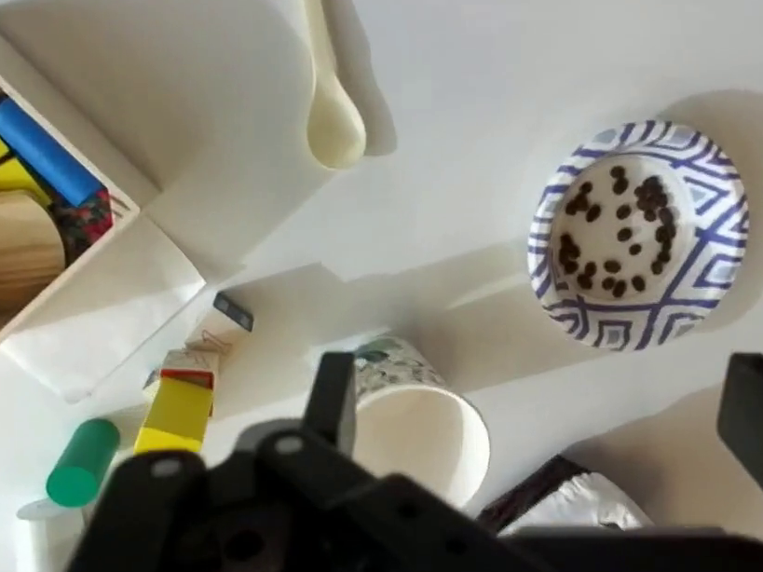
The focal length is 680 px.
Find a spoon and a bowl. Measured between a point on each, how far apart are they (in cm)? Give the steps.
Spoon: at (337, 136), depth ~ 41.8 cm
Bowl: at (639, 227), depth ~ 46.9 cm
Gap in the image plane ~ 20.8 cm
Depth gap = 46.9 - 41.8 = 5.1 cm
Straight-line distance = sqrt(gap in the image plane**2 + depth gap**2) = sqrt(20.8**2 + 5.1**2) = 21.4 cm
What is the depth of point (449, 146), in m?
0.437
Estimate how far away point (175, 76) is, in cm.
39.8
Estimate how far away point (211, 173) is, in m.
0.417
